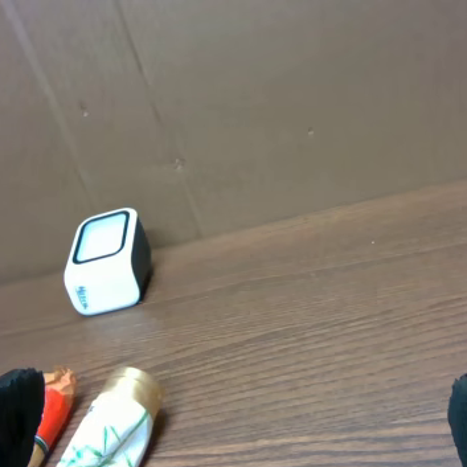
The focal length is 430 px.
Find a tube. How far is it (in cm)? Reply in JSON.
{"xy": [105, 451], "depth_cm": 28.3}
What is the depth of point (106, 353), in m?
0.457
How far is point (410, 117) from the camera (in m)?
0.569
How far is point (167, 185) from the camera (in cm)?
63.9
